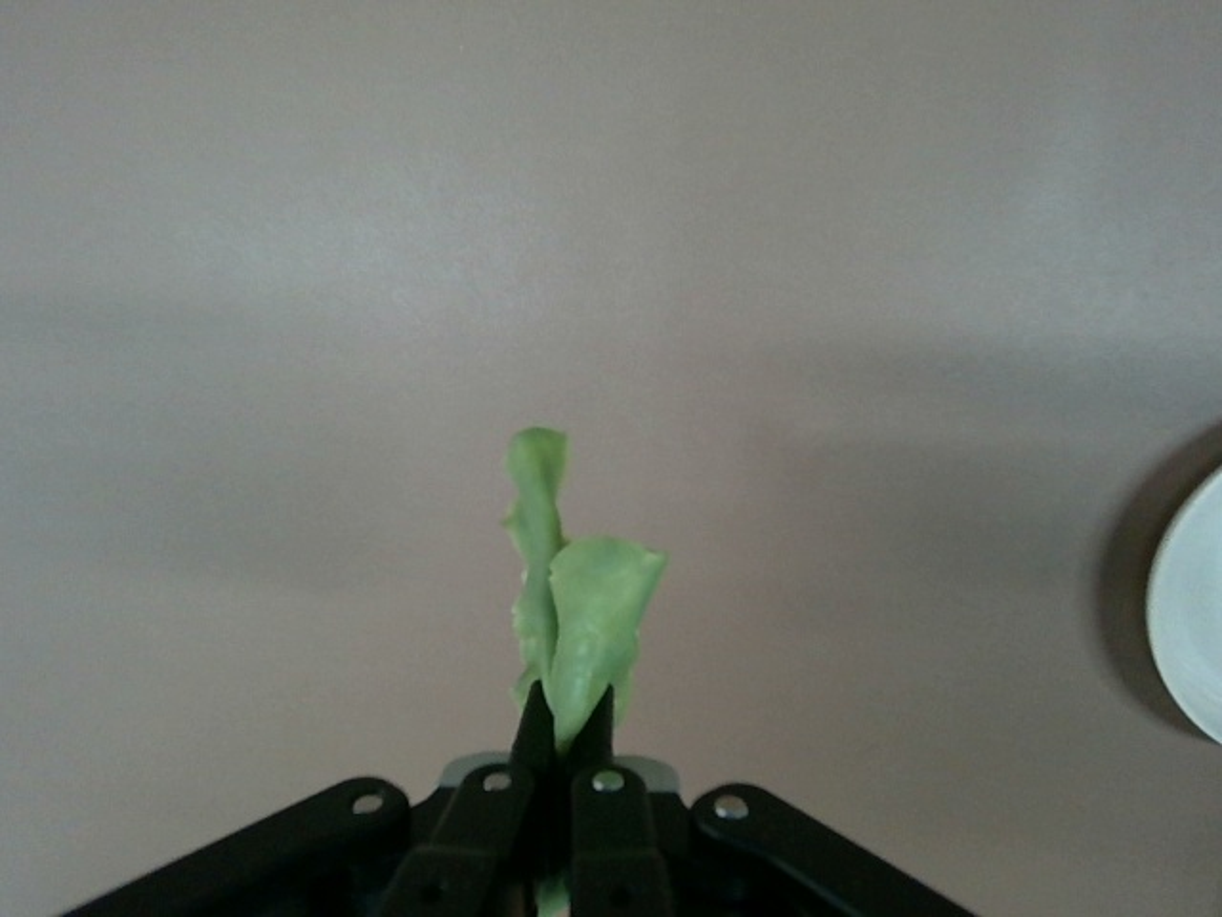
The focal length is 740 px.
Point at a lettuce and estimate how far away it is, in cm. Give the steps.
Position in the image: (587, 587)
Opposite edges: (520, 592), (655, 585)
Size in the image = sqrt((655 - 520)^2 + (592 - 585)^2) = 135 px
Physical size: about 2.9 cm
Depth = focal length * physical size / size in the image = 740 * 2.9 / 135 = 15.9 cm
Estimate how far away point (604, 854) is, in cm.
9.4
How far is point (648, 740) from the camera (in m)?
0.452
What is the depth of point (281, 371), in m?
0.421
